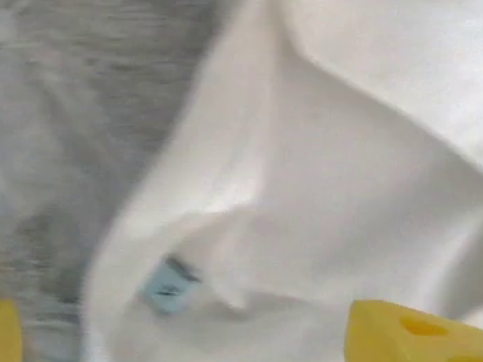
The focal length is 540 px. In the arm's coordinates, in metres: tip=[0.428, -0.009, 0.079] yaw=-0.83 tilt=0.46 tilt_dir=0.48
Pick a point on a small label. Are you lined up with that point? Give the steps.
Small label: pixel (171, 285)
Spot straight below the gripper: (156, 255)
Error right in the picture: about 0.005 m
Error up in the picture: about -0.010 m
Picture right, in the arm's axes = (cos(yaw), sin(yaw)) = (cos(-0.83), sin(-0.83)) = (0.675, -0.738)
Picture up, in the arm's axes = (-sin(yaw), cos(yaw)) = (0.738, 0.675)
Move = error right * picture right + error up * picture up = 0.005 * (0.675, -0.738) + (-0.010) * (0.738, 0.675) = (-0.004, -0.010) m
Target = tip + move = (0.428, -0.009) + (-0.004, -0.010) = (0.424, -0.019) m
Length of the move = sqrt((-0.004)^2 + (-0.010)^2) = 0.011 m
Lined up (within 0.02 m)? 0.011 < 0.02, so yes
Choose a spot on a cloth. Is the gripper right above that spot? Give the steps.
Cloth: pixel (376, 72)
Spot straight below the gripper: (156, 255)
Error right in the picture: about 0.058 m
Error up in the picture: about 0.050 m
Picture right, in the arm's axes = (cos(yaw), sin(yaw)) = (cos(-0.83), sin(-0.83)) = (0.675, -0.738)
Picture up, in the arm's axes = (-sin(yaw), cos(yaw)) = (0.738, 0.675)
Move = error right * picture right + error up * picture up = 0.058 * (0.675, -0.738) + 0.050 * (0.738, 0.675) = (0.076, -0.009) m
Target = tip + move = (0.428, -0.009) + (0.076, -0.009) = (0.504, -0.018) m
Length of the move = sqrt(0.076^2 + (-0.009)^2) = 0.077 m
Lined up (within 0.02 m)? 0.077 >= 0.02, so no
